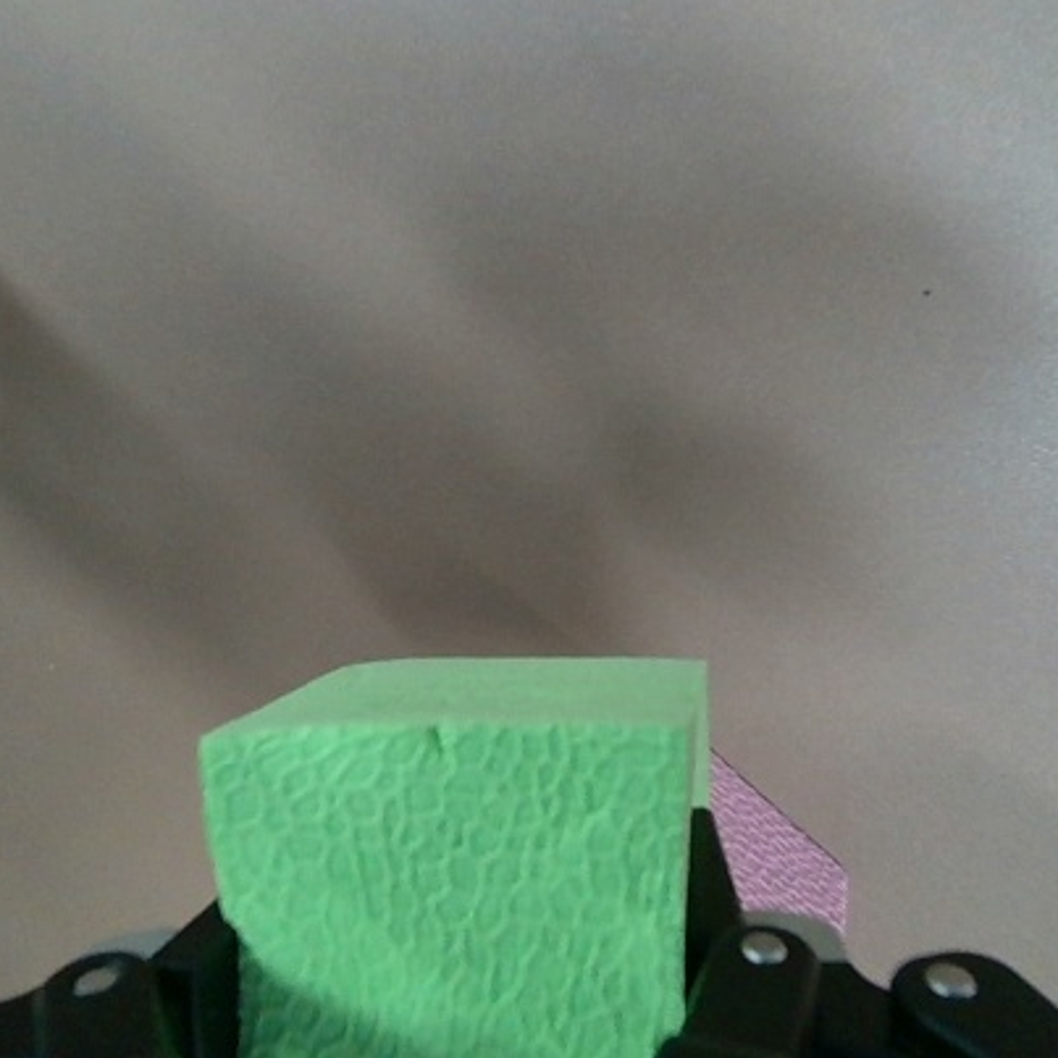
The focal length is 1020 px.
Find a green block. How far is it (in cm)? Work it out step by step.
Position in the image: (450, 836)
Edges: (219, 884), (683, 884)
Size in pixels = 683 − 219 = 464 px
True size ≈ 5.5 cm
Depth = focal length × true size ÷ size in pixels = 1020 × 5.5 ÷ 464 = 12.1 cm
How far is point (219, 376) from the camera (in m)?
0.30
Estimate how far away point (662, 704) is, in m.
0.13
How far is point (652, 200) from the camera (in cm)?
24.6
